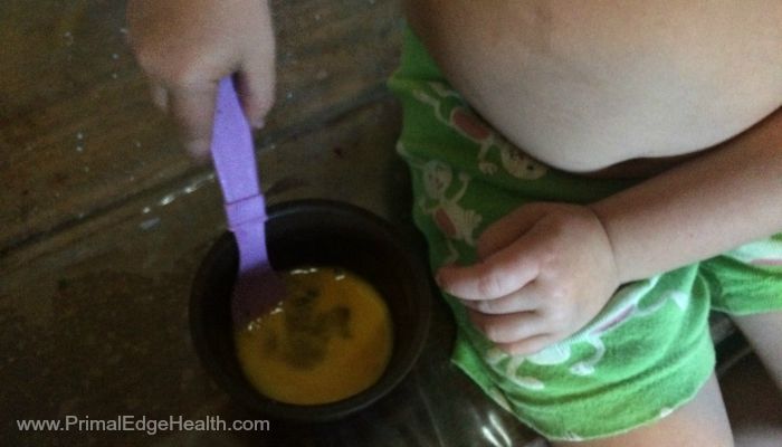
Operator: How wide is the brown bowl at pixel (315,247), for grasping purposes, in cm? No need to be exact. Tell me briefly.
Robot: 12 centimetres
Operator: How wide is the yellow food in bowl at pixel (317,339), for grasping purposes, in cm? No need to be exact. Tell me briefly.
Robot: 8 centimetres
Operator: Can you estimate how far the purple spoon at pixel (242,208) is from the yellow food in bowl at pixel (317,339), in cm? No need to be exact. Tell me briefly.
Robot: I'd say 11 centimetres.
